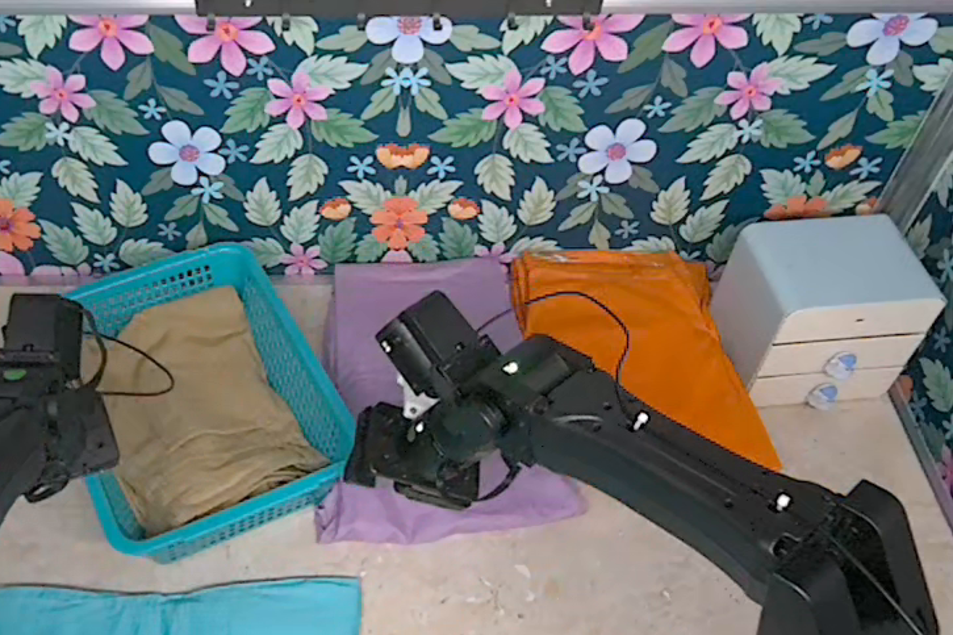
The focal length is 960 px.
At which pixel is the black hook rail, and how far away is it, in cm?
(362, 1), 94.0 cm
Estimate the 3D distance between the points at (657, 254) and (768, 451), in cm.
30.9
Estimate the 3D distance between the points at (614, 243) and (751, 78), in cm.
26.2
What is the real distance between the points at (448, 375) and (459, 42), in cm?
47.4
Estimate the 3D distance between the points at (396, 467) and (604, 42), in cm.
53.4
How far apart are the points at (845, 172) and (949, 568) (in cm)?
46.5
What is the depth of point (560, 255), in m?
1.24
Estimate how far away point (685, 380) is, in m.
1.10
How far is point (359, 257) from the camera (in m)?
1.24
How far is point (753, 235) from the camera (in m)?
1.07
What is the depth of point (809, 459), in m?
1.06
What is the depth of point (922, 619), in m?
0.53
